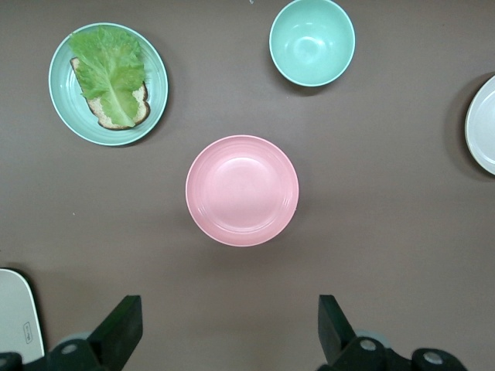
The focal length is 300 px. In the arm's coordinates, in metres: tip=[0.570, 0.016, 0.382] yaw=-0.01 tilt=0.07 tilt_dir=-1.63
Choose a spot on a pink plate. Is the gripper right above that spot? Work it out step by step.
Pink plate: pixel (241, 185)
Spot straight below the gripper: (245, 188)
Gap right in the image ~ -0.006 m
Gap up in the image ~ 0.007 m
Image right, in the arm's axes = (cos(yaw), sin(yaw)) = (cos(-0.01), sin(-0.01)) = (1.000, -0.010)
Image up, in the arm's axes = (-sin(yaw), cos(yaw)) = (0.010, 1.000)
Move = gap right * image right + gap up * image up = -0.006 * (1.000, -0.010) + 0.007 * (0.010, 1.000) = (-0.006, 0.007) m
New position = tip + move = (0.570, 0.016) + (-0.006, 0.007) = (0.564, 0.023) m
Distance to move = sqrt((-0.006)**2 + 0.007**2) = 0.009 m
Lined up (within 0.02 m)? 0.009 < 0.02, so yes
